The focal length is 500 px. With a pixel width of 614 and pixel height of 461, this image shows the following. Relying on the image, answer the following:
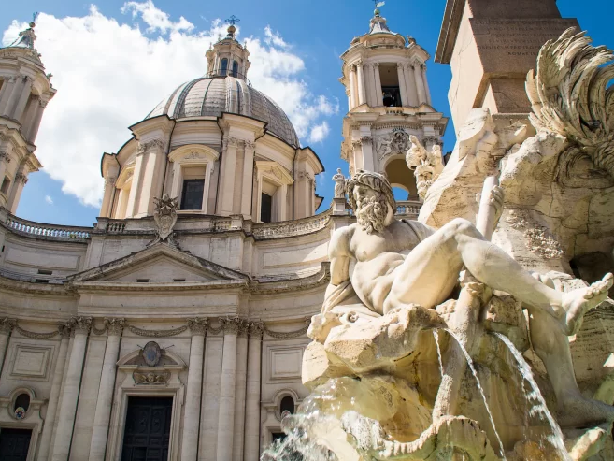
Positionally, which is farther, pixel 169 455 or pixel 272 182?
pixel 272 182

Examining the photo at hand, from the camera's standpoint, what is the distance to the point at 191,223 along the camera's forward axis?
21921 millimetres

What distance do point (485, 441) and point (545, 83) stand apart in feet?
10.8

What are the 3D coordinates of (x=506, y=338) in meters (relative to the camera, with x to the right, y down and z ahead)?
(1.16, 0.63, 2.93)

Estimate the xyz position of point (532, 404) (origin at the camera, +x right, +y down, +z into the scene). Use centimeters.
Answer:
(129, 99, 287)

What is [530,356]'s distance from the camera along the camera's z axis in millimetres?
3176

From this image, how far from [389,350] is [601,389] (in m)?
1.44

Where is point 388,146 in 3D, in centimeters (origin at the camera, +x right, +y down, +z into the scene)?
(353, -365, 2177)

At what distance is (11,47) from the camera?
84.0ft

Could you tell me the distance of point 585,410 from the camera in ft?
8.92

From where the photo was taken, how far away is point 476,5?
231 inches

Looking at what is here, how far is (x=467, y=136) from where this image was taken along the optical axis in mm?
4594

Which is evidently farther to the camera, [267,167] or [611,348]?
[267,167]

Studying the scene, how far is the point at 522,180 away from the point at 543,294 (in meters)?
1.64

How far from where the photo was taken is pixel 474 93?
5710 mm

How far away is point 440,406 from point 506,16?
491cm

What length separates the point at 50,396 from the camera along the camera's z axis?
58.1ft

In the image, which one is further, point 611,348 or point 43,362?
point 43,362

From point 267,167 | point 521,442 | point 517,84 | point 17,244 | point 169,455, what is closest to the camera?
point 521,442

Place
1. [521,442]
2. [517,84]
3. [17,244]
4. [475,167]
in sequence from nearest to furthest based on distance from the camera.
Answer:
[521,442] → [475,167] → [517,84] → [17,244]

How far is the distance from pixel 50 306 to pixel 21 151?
28.6 feet

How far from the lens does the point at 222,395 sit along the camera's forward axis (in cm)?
1709

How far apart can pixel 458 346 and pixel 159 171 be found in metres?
24.6
